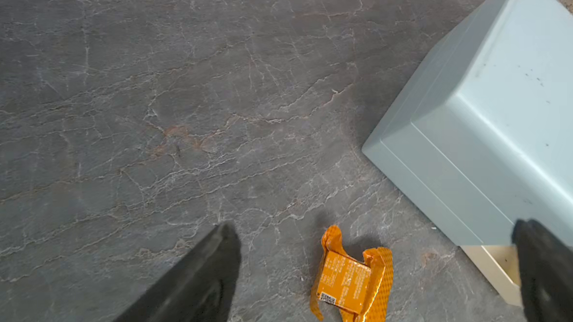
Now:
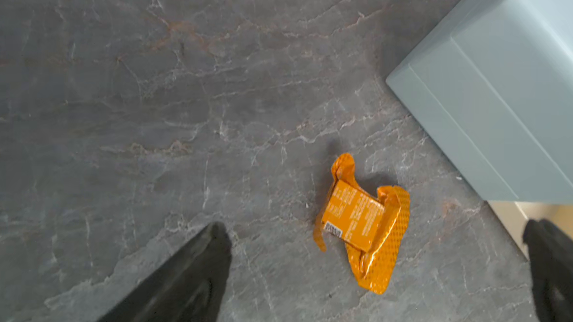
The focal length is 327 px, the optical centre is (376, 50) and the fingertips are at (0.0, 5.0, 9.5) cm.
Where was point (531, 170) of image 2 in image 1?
[488, 221]
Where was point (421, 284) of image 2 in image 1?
out of view
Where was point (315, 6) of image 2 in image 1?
[293, 90]
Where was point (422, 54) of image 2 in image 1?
[390, 131]
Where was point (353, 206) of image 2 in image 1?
[343, 274]
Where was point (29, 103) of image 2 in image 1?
[42, 228]
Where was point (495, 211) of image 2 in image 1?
[468, 254]
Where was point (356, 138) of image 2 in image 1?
[340, 207]
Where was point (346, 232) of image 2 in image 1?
[339, 298]
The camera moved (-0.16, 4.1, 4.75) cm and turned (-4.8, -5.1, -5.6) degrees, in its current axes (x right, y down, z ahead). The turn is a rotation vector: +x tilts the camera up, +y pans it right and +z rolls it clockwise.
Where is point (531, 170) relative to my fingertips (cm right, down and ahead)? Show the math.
Match in image 1: (488, 221)
Lens distortion: small, but non-square pixels can throw off triangulation
Estimated depth ≈ 21.9 cm
Right of the camera ≈ 10.4 cm
Down from the camera ≈ 7.6 cm
Offset = (right, down, depth) - fingertips = (10.4, 7.6, 21.9) - (0.0, 5.0, 9.5) = (10.4, 2.6, 12.4) cm
Between the fingers? no
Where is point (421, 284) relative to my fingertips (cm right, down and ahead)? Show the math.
Match in image 1: out of view, so can't triangulate
Estimated depth ≈ 25.4 cm
Right of the camera ≈ 3.5 cm
Down from the camera ≈ 17.1 cm
Offset = (right, down, depth) - fingertips = (3.5, 17.1, 25.4) - (0.0, 5.0, 9.5) = (3.5, 12.1, 15.9) cm
Between the fingers? no
